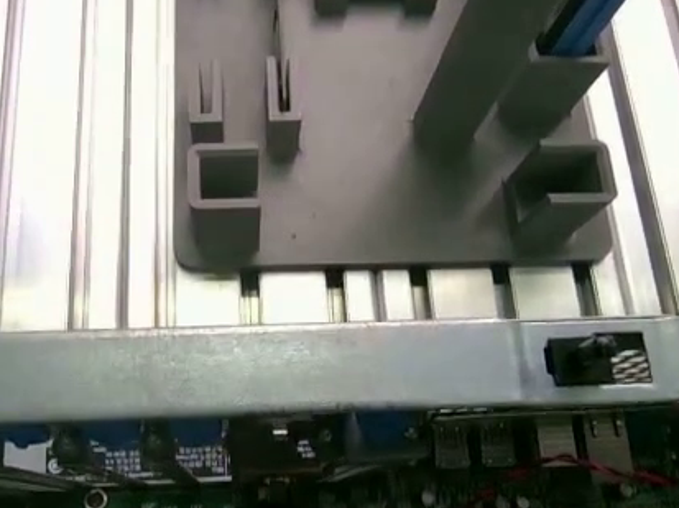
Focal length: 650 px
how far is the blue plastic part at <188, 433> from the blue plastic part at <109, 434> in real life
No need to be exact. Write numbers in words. two centimetres
